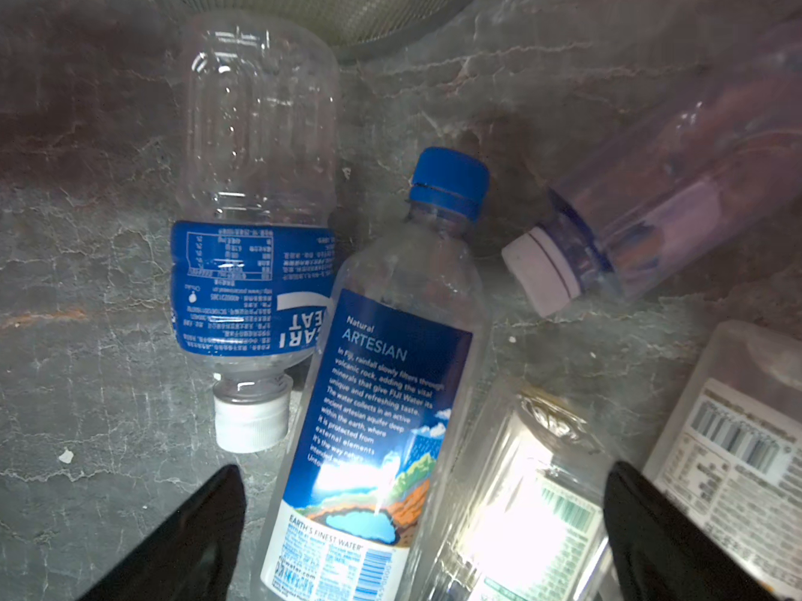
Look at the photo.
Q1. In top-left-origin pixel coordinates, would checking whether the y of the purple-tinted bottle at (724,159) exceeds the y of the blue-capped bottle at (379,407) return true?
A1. No.

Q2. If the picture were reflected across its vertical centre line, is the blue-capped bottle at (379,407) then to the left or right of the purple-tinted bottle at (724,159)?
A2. Right.

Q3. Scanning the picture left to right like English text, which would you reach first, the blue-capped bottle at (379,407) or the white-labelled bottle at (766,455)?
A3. The blue-capped bottle.

